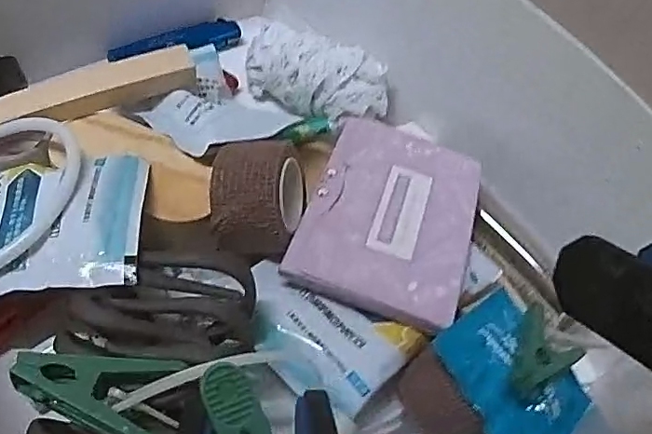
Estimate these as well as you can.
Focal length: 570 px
If the brown tape roll and the pink card pack swapped places, which way would the brown tape roll have to move across the image, left or right?
right
Would moving the brown tape roll rightward in the camera view bring it horizontally closer to the pink card pack?
yes
